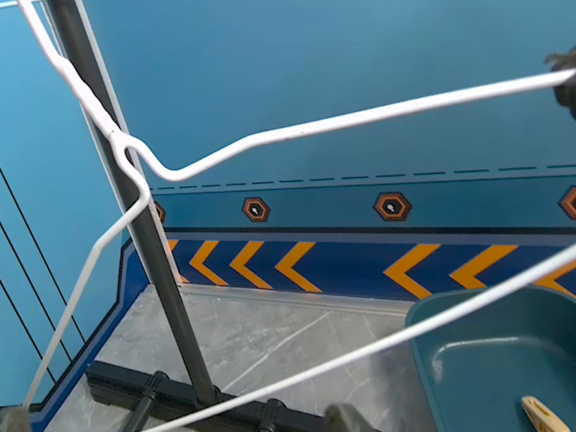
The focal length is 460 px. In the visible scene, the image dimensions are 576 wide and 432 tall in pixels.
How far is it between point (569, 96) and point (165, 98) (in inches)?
23.24

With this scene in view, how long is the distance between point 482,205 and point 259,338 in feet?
1.073

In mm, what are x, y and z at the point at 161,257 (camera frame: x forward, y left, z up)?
(452, 129, -39)

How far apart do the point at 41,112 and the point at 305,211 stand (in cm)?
41.6

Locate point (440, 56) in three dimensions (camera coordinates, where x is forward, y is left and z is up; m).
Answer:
(0.552, -0.162, 0.169)

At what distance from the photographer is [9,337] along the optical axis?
0.559 m

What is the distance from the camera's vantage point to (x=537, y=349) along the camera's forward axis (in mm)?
587

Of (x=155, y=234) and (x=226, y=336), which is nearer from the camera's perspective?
(x=155, y=234)

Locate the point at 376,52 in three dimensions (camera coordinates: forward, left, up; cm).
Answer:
(56.5, -9.8, 18.2)

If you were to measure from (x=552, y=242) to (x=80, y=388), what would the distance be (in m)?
0.638

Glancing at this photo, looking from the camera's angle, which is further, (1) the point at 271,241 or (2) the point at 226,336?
(1) the point at 271,241

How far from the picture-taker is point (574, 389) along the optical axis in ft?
1.792

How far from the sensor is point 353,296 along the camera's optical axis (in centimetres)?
78.1

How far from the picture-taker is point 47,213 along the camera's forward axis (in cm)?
61.6

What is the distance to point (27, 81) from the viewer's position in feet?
1.905

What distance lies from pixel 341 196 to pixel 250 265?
0.213 meters

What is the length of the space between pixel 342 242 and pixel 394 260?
7.4cm

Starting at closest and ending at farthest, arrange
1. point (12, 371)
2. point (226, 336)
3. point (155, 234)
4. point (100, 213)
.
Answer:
point (155, 234) → point (12, 371) → point (226, 336) → point (100, 213)

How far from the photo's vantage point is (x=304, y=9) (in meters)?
0.554

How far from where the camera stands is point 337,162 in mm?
660

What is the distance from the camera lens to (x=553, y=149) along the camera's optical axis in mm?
583

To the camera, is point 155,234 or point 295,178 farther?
point 295,178

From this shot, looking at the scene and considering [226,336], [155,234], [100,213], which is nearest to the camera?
[155,234]
